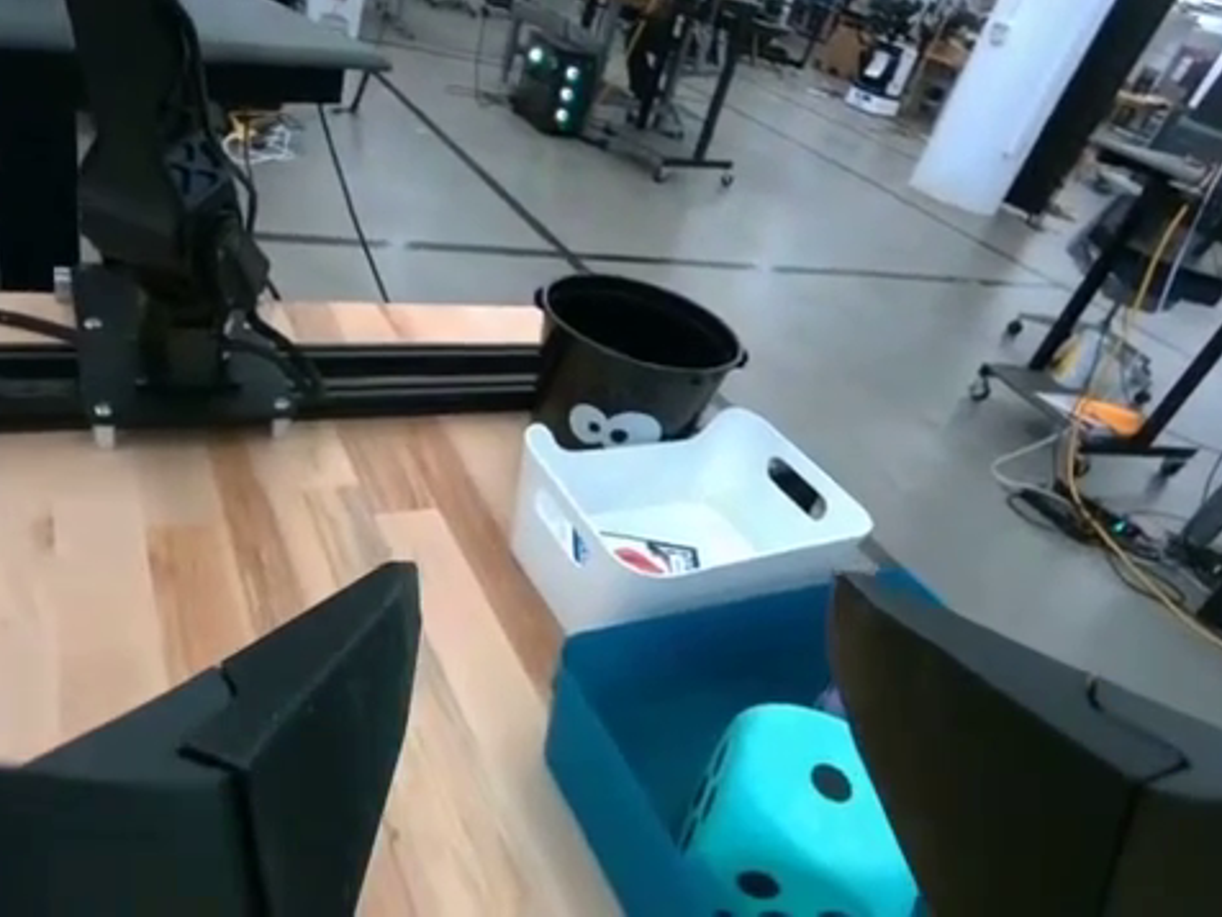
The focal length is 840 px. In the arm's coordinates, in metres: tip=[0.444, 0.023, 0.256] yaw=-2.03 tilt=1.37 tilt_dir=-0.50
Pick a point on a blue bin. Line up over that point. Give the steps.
Blue bin: pixel (663, 674)
Spot straight below the gripper: below the image
Error right in the image ≈ 0.107 m
Error up in the image ≈ 0.235 m
Image right, in the arm's axes = (cos(yaw), sin(yaw)) = (cos(-2.03), sin(-2.03)) = (-0.443, -0.896)
Image up, in the arm's axes = (-sin(yaw), cos(yaw)) = (0.896, -0.443)
Move = error right × image right + error up × image up = 0.107 × (-0.443, -0.896) + 0.235 × (0.896, -0.443) = (0.163, -0.200) m
Target = tip + move = (0.444, 0.023) + (0.163, -0.200) = (0.607, -0.177) m
Distance to move = √(0.163² + (-0.200)²) = 0.258 m
Lined up before moving (within 0.02 m)? 0.258 ≥ 0.02, so no
